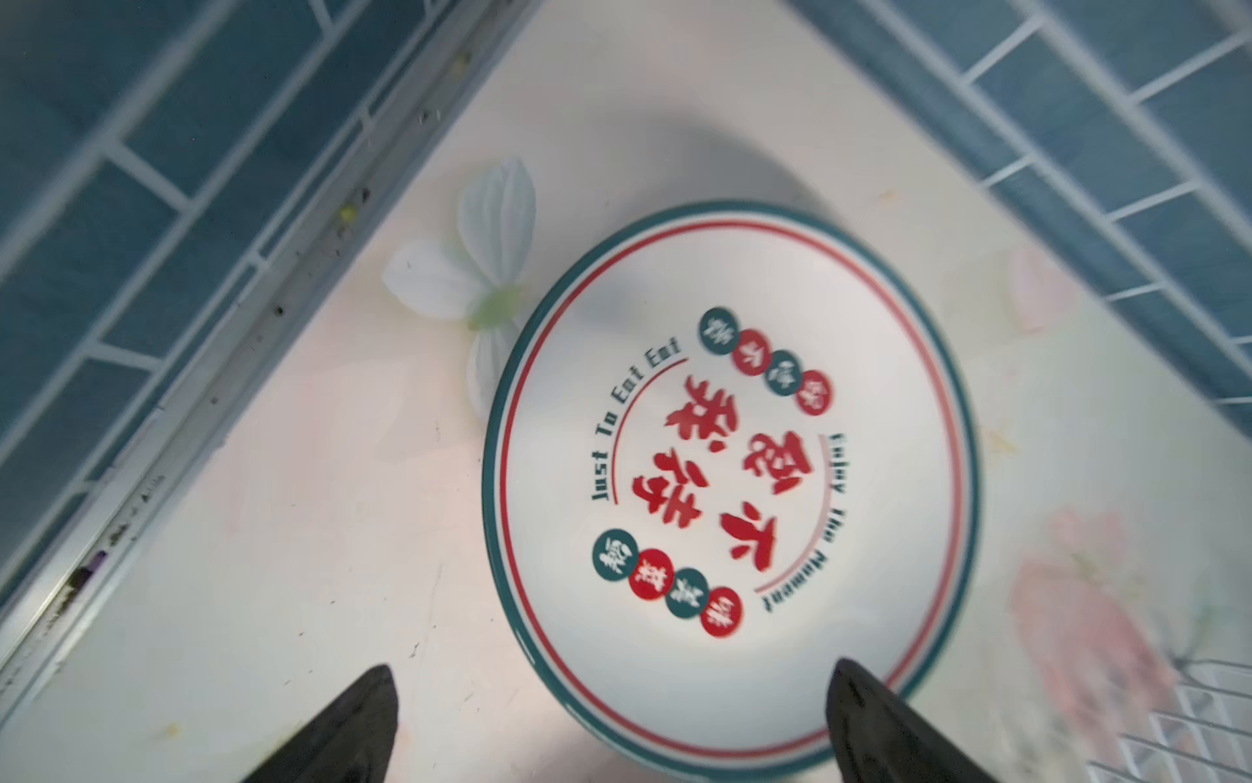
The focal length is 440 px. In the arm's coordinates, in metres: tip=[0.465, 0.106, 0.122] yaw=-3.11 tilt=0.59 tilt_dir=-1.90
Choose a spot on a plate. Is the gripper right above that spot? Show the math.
Plate: pixel (732, 466)
Where the gripper would land: (560, 588)
Gap right in the image ≈ 0.073 m
Gap up in the image ≈ 0.043 m
Image right, in the arm's axes = (cos(yaw), sin(yaw)) = (cos(-3.11), sin(-3.11)) = (-1.000, -0.032)
Image up, in the arm's axes = (-sin(yaw), cos(yaw)) = (0.032, -1.000)
Move = gap right × image right + gap up × image up = 0.073 × (-1.000, -0.032) + 0.043 × (0.032, -1.000) = (-0.072, -0.045) m
Target = tip + move = (0.465, 0.106) + (-0.072, -0.045) = (0.393, 0.061) m
Distance to move = √((-0.072)² + (-0.045)²) = 0.085 m
Lined up (within 0.02 m)? 0.085 ≥ 0.02, so no
